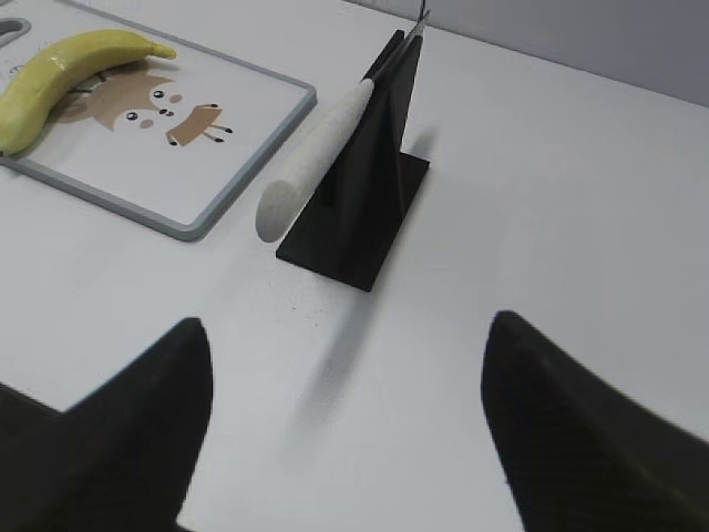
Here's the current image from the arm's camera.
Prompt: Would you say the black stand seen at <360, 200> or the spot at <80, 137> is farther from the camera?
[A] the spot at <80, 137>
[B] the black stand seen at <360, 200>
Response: A

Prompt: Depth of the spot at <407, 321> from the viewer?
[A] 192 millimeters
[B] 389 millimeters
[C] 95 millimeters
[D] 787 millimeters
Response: B

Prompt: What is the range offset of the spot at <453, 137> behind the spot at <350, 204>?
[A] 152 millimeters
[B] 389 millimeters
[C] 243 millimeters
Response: A

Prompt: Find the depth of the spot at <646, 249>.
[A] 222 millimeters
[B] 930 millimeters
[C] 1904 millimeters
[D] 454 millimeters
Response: D

